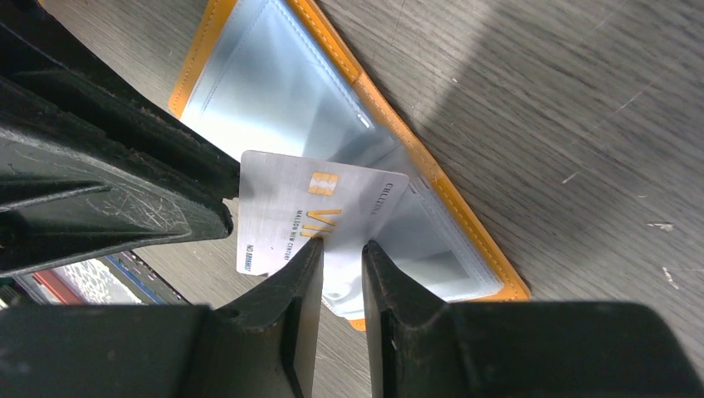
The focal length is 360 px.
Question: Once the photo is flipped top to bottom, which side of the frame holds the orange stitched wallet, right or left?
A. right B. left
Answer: B.

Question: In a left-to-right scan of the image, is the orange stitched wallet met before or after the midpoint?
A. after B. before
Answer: B.

